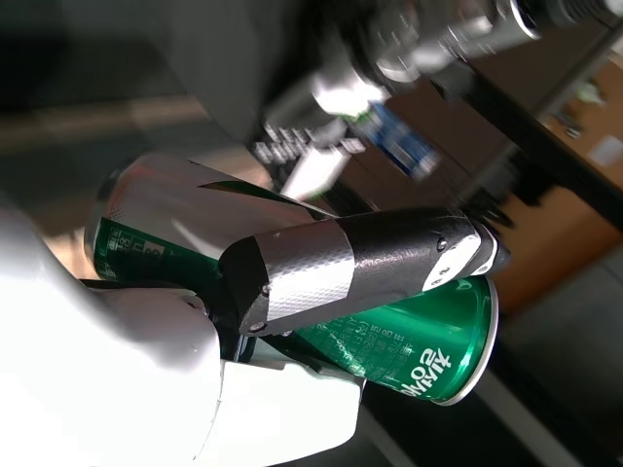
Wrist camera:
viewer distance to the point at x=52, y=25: 212 mm
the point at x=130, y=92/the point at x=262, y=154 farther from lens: The point at x=262, y=154
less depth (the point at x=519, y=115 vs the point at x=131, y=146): The point at x=131, y=146
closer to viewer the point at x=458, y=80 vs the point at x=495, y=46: The point at x=495, y=46
